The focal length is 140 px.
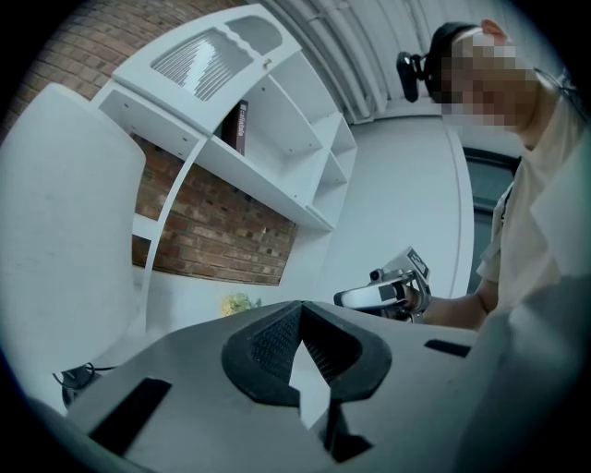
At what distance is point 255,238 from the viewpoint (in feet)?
2.47

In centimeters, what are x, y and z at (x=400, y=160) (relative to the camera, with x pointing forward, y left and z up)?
(93.8, -87.0, 63.0)

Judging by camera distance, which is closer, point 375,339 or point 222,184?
point 375,339

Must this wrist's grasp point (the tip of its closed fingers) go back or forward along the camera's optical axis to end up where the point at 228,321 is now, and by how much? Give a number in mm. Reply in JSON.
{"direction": "back", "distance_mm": 41}

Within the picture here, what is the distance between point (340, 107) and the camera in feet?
3.73

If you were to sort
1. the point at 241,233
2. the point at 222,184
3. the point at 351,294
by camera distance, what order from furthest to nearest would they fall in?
the point at 241,233, the point at 222,184, the point at 351,294

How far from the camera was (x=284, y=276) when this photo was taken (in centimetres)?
86.7

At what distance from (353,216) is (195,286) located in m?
1.10

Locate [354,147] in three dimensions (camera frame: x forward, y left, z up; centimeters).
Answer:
(83.1, -39.2, 60.3)

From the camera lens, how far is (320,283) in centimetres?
105.4

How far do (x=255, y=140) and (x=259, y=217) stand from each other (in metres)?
0.39

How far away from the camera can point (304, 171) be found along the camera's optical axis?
0.61 m

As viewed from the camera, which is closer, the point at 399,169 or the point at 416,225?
the point at 416,225

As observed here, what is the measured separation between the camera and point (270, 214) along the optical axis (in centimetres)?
80.0

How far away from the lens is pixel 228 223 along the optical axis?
24.65 inches

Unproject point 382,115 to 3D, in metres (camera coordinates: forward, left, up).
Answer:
(1.071, -0.908, 1.265)

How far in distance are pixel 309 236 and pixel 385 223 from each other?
56.5 cm

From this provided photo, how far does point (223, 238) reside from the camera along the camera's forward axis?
24.43 inches

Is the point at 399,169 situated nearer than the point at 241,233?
No

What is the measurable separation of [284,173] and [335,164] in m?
0.27

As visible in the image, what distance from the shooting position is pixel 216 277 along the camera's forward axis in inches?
24.35

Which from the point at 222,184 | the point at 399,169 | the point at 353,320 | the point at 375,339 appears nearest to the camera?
the point at 375,339

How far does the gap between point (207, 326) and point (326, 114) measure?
99.2 cm

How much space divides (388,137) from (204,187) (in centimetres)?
158.7

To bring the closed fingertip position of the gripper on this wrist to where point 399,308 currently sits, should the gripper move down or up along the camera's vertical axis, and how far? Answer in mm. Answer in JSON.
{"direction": "down", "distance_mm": 58}

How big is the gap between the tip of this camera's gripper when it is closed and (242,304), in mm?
477

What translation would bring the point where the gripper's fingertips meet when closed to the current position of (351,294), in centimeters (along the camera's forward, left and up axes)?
(4.5, -5.7, -1.8)
